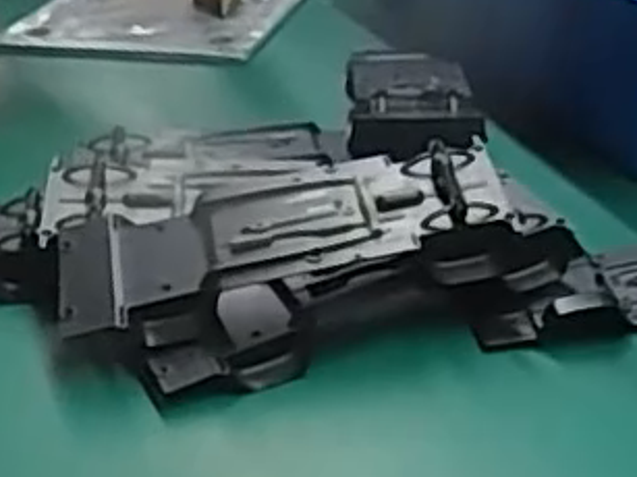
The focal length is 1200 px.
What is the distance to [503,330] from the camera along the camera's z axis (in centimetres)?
52.1

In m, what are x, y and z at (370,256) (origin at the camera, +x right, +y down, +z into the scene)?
(0.022, 0.008, 0.519)

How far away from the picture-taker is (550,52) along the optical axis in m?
0.694

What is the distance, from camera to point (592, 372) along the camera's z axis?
49.9 cm

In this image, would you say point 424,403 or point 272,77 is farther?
point 272,77

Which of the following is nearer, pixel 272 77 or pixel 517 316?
pixel 517 316

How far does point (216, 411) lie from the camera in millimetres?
495

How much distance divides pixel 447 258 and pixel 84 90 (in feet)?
1.488

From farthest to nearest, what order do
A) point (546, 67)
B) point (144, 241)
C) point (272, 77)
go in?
point (272, 77) > point (546, 67) > point (144, 241)

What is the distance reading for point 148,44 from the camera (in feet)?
3.001

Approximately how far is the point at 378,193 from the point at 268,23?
431 mm

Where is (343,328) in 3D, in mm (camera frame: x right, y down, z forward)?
(11, 40, 526)

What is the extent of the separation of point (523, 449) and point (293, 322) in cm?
12.1

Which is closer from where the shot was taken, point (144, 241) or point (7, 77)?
point (144, 241)

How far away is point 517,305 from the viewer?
53.3cm

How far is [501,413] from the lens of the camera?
475mm

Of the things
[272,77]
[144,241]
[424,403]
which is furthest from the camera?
[272,77]

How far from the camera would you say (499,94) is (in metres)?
0.747

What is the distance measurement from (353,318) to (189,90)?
0.395m

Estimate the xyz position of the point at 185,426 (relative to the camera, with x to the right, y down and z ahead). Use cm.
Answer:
(-5.3, 7.6, 48.8)

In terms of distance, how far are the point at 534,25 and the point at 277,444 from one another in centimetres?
35.5

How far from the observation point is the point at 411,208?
0.529 metres

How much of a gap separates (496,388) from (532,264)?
0.258 ft
